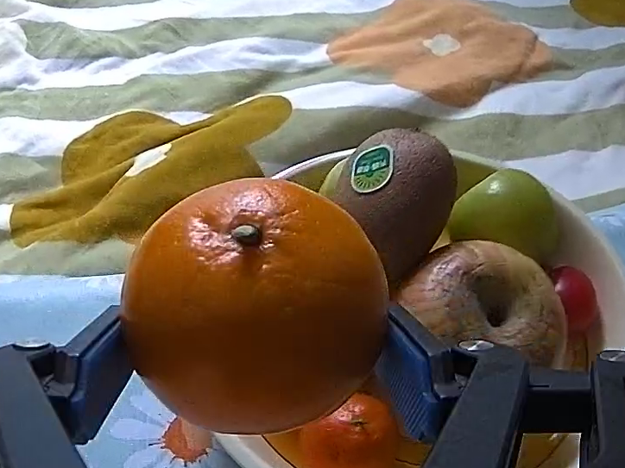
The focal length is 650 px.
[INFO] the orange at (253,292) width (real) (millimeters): 52
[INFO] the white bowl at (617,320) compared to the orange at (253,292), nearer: orange
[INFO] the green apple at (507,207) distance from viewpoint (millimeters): 268
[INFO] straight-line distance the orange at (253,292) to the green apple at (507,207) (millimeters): 191
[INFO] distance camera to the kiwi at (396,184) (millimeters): 235
